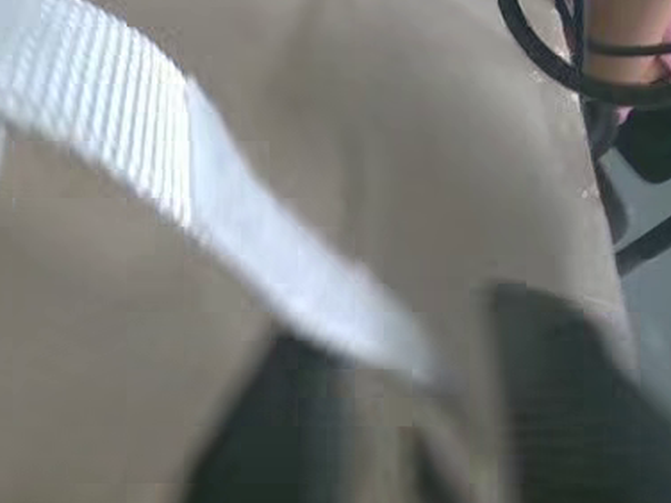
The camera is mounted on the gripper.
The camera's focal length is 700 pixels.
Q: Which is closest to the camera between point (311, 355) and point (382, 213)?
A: Point (311, 355).
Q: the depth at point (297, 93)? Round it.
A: 19 centimetres.
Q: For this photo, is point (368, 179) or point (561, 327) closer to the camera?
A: Point (561, 327).
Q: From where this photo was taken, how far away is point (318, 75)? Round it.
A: 21 centimetres.
